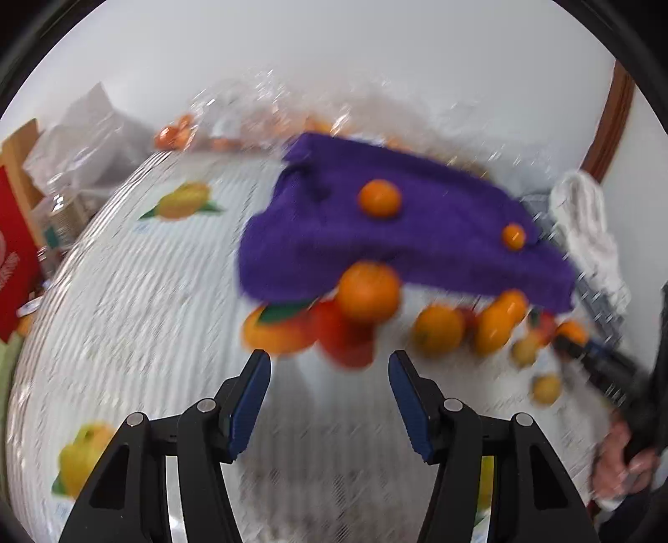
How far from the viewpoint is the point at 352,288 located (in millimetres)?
152

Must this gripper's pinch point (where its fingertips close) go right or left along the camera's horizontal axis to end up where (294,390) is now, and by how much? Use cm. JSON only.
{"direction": "left", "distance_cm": 1.9}

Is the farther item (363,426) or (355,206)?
(355,206)

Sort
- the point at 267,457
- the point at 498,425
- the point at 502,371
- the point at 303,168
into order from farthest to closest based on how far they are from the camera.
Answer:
the point at 303,168, the point at 502,371, the point at 267,457, the point at 498,425

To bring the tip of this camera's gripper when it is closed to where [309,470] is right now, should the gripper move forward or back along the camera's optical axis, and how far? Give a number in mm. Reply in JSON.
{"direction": "back", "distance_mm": 26}

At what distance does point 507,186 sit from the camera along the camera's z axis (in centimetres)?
41.0

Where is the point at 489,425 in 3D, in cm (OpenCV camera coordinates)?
(5.1, 4.3, 6.2)

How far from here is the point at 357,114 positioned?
311mm

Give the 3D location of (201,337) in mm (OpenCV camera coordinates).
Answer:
(-77, 28, 137)

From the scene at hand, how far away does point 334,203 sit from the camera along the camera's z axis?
0.780 feet

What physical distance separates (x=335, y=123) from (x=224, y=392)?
0.356 meters

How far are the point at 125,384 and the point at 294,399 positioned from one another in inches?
4.04

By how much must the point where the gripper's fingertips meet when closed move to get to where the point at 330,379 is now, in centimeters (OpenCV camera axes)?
(0.0, 1.5, 0.8)

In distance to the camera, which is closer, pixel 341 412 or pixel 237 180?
pixel 341 412

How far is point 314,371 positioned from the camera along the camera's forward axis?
0.459 feet

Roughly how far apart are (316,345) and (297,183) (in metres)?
0.125

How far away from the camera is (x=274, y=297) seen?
15.9cm

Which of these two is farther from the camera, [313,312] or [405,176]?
[405,176]

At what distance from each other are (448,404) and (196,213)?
23.2cm

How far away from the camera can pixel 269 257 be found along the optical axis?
152mm

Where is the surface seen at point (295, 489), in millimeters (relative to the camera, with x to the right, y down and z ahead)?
(-17, 97, 96)

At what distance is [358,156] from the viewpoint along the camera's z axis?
0.295 m

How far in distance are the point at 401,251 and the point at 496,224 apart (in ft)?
0.767

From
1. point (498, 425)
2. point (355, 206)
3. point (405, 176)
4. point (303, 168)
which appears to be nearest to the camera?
point (498, 425)

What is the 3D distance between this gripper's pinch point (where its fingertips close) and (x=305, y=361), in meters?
0.019

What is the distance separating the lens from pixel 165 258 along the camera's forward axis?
166 mm

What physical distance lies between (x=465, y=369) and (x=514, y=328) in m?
0.086
